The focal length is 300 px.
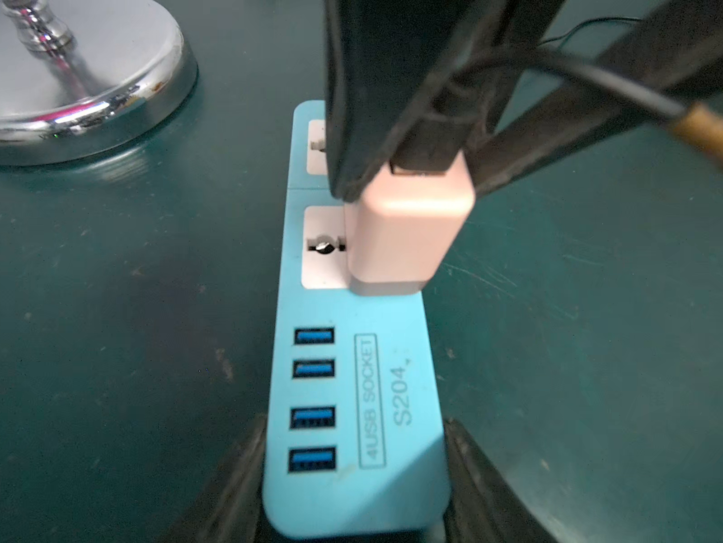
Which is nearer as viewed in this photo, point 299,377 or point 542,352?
point 299,377

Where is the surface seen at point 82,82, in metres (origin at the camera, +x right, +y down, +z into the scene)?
(-0.153, -0.096, 0.162)

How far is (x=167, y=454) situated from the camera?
0.10 meters

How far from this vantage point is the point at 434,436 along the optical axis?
8.2cm

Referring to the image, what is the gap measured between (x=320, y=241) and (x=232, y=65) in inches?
6.93

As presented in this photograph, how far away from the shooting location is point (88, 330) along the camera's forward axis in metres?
0.12

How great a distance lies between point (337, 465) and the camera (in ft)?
0.25

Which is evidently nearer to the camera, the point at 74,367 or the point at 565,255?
the point at 74,367

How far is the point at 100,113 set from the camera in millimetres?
158

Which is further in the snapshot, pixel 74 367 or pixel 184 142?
pixel 184 142

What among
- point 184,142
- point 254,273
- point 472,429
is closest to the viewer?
point 472,429

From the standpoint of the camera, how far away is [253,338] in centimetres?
12.0

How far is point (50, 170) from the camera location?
0.519ft

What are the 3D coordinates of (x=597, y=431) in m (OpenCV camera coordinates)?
(0.086, 0.055, 0.113)

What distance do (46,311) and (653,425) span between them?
240 mm

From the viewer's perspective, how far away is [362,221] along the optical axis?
74mm

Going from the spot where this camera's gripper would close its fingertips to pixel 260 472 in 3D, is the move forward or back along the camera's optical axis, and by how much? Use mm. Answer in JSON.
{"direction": "back", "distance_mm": 20}

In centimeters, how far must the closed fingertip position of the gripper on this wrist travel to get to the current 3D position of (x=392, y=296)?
4.3

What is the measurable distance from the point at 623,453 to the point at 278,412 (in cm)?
12.2

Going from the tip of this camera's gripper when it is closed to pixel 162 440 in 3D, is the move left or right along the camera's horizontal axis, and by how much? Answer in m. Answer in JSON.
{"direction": "left", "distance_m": 0.067}

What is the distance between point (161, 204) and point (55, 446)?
0.10 m

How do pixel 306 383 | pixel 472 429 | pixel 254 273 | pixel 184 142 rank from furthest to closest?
pixel 184 142
pixel 254 273
pixel 472 429
pixel 306 383

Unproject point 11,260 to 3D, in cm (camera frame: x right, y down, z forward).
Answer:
(-15.5, -0.4, 13.1)

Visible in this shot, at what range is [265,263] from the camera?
5.36 inches

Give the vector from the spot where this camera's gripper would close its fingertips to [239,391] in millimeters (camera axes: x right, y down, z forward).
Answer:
(-44, -8, 15)

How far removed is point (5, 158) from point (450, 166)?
0.743 feet

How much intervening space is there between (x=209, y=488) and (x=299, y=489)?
0.067 feet
